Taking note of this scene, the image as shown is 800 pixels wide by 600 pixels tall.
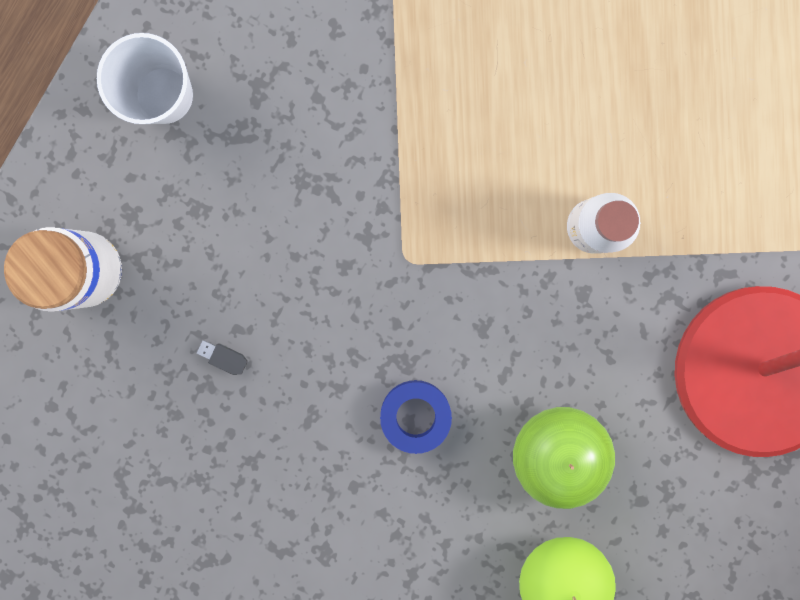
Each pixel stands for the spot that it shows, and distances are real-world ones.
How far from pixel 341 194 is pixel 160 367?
206mm

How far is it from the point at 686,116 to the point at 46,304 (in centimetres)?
52.5

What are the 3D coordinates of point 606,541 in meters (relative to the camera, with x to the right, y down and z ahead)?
(0.171, 0.200, 0.961)

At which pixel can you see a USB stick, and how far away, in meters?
[223,357], 0.947 meters

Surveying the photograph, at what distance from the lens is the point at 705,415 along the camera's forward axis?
94.1 centimetres

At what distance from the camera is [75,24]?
5.397 ft

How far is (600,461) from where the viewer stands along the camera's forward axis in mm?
891

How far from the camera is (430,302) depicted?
956 millimetres

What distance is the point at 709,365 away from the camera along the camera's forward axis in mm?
939

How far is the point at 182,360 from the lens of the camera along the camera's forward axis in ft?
3.139

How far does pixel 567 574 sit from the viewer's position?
895 millimetres

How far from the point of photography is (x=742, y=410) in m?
0.941

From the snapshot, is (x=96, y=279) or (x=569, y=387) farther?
(x=569, y=387)

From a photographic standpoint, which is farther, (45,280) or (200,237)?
(200,237)

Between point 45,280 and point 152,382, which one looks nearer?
point 45,280

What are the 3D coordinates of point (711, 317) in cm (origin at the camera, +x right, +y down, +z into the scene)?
(25.2, 1.4, 93.8)

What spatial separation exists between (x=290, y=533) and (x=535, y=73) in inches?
16.89

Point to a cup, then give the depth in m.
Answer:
[144, 80], 0.946 m

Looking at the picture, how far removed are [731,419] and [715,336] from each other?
69 millimetres
